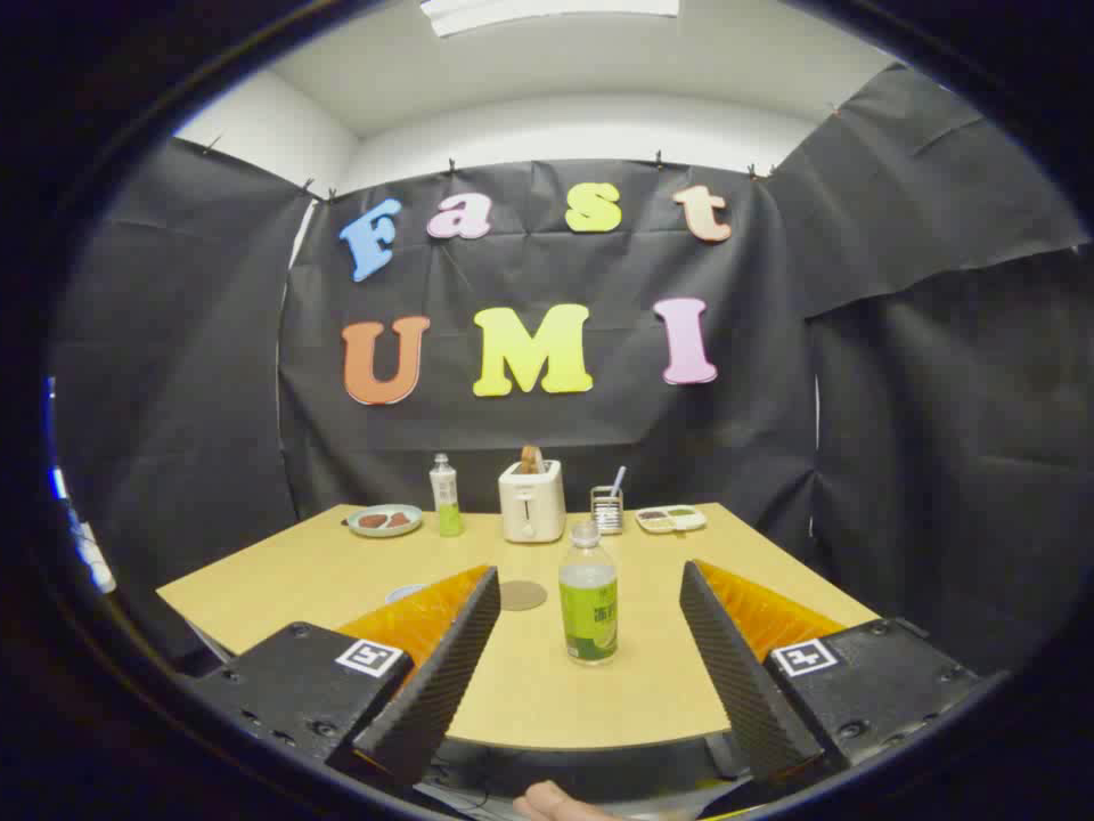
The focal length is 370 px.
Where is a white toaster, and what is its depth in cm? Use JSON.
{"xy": [532, 492], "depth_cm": 72.5}
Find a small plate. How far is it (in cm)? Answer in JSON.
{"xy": [385, 511], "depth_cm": 84.6}
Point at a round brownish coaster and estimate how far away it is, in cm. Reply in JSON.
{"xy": [522, 594], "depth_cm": 50.6}
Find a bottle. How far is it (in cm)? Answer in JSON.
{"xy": [588, 568], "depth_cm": 32.2}
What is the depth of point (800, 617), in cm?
8.9
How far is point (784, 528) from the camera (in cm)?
105.3
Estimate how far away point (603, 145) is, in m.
1.064
